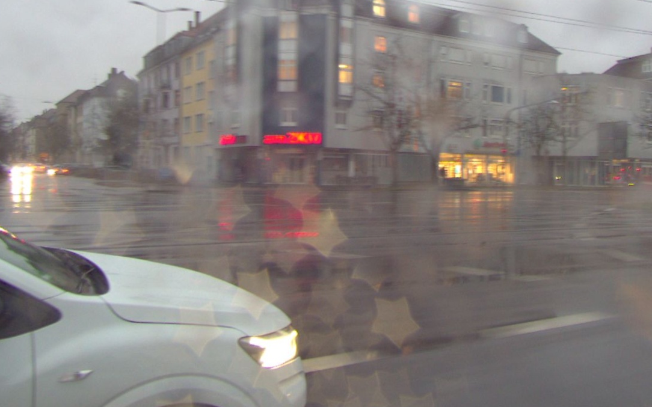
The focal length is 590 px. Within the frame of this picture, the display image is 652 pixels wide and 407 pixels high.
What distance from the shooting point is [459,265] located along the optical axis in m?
8.91

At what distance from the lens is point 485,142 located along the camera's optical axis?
195ft

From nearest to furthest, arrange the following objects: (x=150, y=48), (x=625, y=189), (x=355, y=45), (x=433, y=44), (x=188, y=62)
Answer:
(x=625, y=189) < (x=150, y=48) < (x=355, y=45) < (x=433, y=44) < (x=188, y=62)

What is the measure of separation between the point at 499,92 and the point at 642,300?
126 ft

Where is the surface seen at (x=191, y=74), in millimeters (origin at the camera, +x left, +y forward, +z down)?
(14501, 62798, -13373)

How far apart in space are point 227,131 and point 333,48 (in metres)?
11.5

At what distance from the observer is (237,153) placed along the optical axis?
5831 centimetres

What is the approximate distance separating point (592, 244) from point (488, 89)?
35.7m

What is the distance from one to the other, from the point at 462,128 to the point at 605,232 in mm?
33014

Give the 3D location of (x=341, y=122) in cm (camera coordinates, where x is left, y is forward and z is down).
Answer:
(-133, 4932, -655)

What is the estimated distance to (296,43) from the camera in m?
46.6

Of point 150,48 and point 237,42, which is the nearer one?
point 150,48

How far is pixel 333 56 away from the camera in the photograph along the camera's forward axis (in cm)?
4823

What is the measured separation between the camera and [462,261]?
9.02 m

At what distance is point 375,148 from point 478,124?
1255cm

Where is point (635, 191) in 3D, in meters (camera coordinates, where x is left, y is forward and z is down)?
(-13.08, 25.42, -0.51)

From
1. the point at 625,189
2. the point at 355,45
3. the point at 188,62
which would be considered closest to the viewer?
the point at 625,189

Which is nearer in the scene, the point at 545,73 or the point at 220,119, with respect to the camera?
the point at 220,119

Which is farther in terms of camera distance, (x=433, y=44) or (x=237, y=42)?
(x=433, y=44)

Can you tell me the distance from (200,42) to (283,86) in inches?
709

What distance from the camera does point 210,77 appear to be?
57944mm

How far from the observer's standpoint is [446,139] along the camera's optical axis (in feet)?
185

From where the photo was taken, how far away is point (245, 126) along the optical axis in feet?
156
